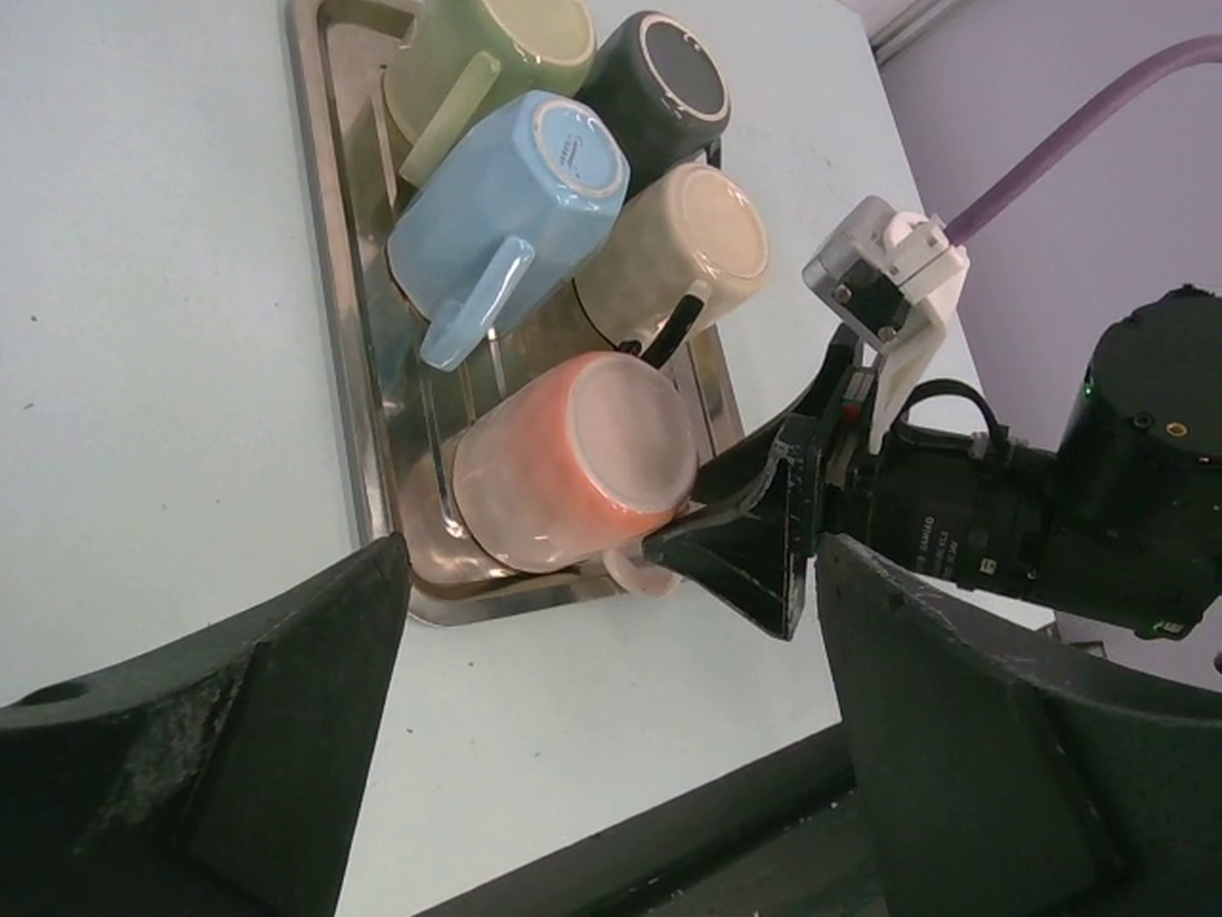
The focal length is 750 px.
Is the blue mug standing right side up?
No, the blue mug is upside down, with its base showing.

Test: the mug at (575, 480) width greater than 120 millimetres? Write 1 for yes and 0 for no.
0

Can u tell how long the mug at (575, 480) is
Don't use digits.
one hundred sixteen millimetres

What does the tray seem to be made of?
Shiny metal

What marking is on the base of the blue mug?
It has small dark printed lettering inside a pale ring.

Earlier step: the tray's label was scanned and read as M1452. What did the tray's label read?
The tray's label read M1452.

